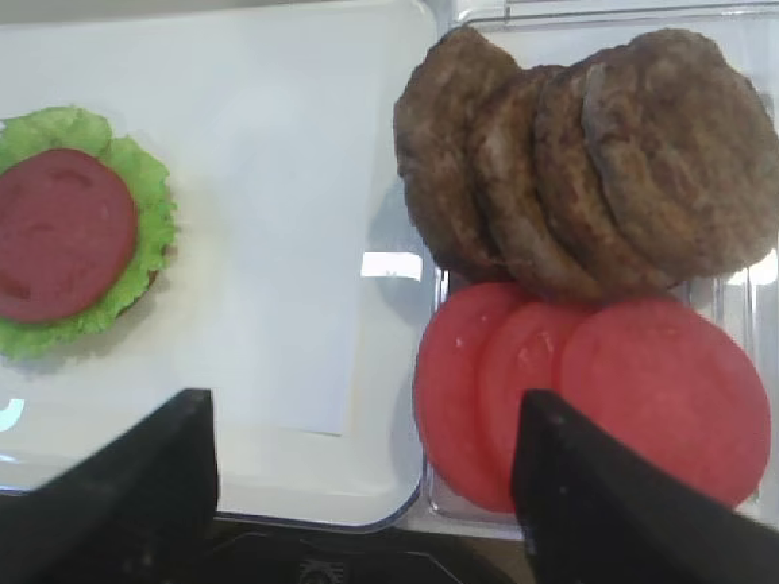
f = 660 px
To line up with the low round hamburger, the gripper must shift left.
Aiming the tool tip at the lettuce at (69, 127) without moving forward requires 5.4 in to the left and 1.2 in up.
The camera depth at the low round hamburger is 11.6 in.
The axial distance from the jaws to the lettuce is 8.5 in.
